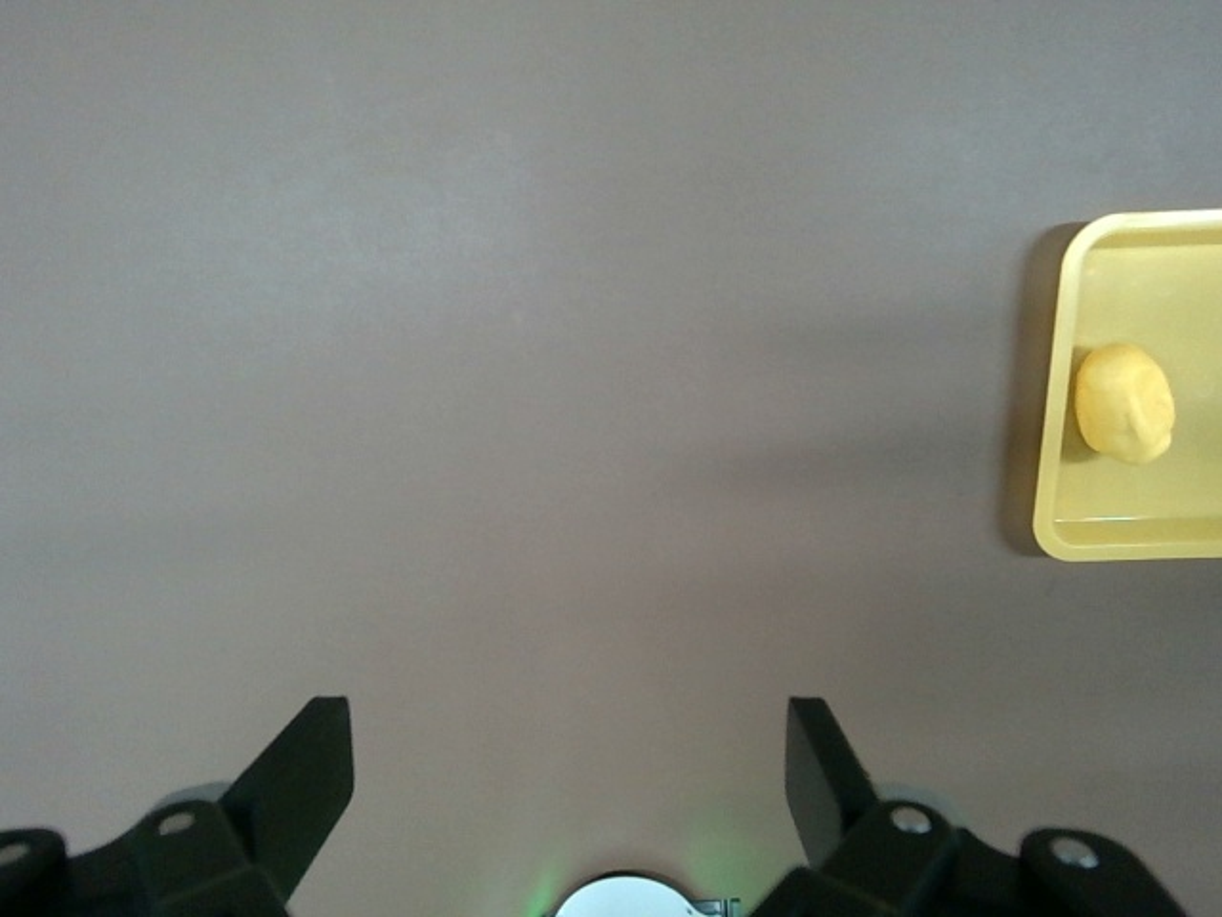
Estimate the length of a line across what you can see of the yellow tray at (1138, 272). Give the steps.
Real size ≈ 26.1 cm
Edge pixels: (1127, 214), (1127, 558)
Apparent size = 558 − 214 = 344 px
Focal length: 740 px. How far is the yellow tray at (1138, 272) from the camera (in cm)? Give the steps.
Distance from the camera = focal length × real size ÷ apparent size = 740 × 26.1 ÷ 344 = 56.1 cm
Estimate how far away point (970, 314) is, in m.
0.555
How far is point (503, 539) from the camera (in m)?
0.613
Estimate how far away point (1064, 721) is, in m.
0.633
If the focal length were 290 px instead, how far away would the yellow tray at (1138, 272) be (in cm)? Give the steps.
Distance from the camera = focal length × real size ÷ apparent size = 290 × 26.1 ÷ 344 = 22.0 cm
